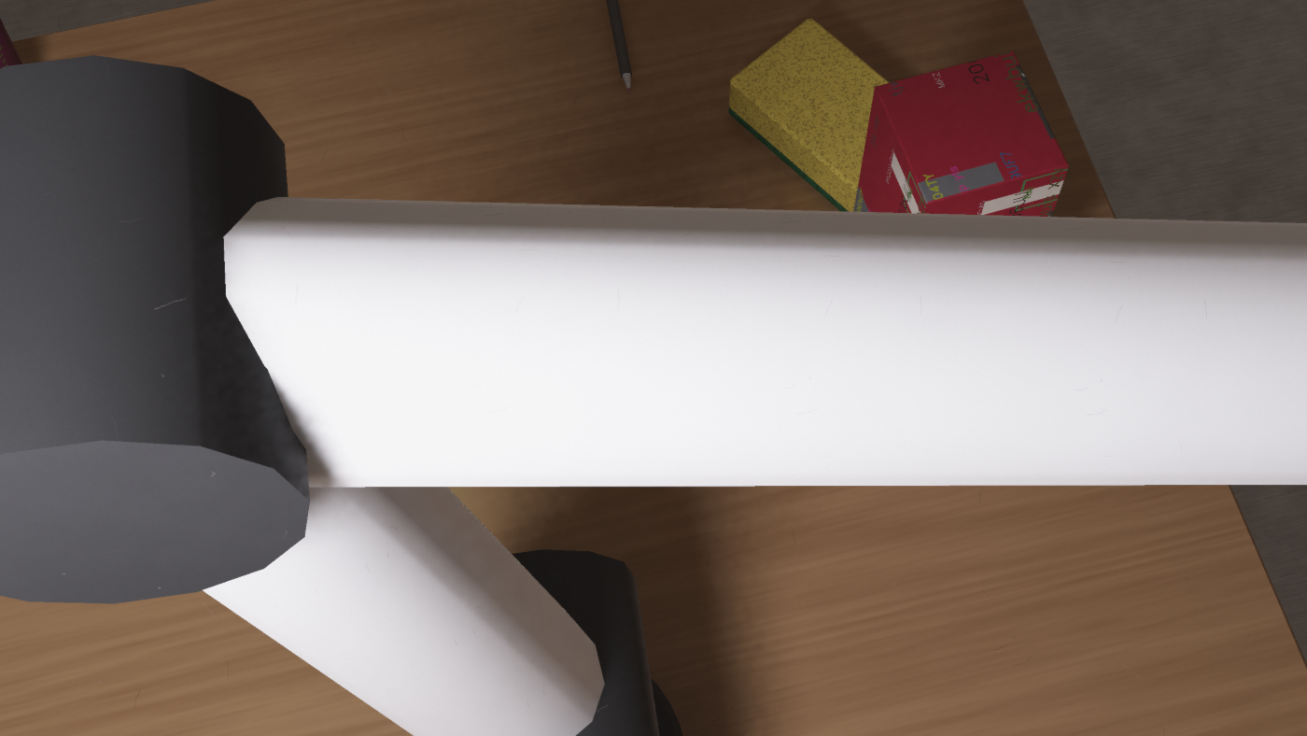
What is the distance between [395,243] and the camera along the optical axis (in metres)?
0.521

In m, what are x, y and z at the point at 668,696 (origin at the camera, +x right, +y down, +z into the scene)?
(0.008, 0.171, 1.020)

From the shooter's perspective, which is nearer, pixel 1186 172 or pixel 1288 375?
pixel 1288 375

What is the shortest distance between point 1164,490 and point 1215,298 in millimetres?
534

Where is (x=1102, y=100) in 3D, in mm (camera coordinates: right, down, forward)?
(446, -266, 1942)

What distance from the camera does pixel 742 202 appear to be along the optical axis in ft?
3.798

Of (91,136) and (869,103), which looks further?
(869,103)

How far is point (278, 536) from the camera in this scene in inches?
20.89

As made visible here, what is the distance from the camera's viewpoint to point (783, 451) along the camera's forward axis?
21.49 inches

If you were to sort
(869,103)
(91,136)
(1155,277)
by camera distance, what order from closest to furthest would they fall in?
(91,136), (1155,277), (869,103)

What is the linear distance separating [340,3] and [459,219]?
730 mm

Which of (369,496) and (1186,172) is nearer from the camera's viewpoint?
(369,496)

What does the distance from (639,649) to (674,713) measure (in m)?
0.112

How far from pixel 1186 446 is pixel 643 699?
0.359 metres

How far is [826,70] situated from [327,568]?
63.2 centimetres

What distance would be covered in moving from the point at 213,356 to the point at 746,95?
69.9 cm

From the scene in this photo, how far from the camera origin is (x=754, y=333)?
20.90 inches

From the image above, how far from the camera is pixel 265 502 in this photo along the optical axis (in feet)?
1.674

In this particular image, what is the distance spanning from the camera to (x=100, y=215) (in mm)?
494

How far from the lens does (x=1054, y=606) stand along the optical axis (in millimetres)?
1042

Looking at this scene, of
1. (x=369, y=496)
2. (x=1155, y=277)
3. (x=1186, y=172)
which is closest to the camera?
(x=1155, y=277)

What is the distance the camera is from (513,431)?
525 mm

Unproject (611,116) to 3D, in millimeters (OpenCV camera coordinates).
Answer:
(-26, -153, 1186)
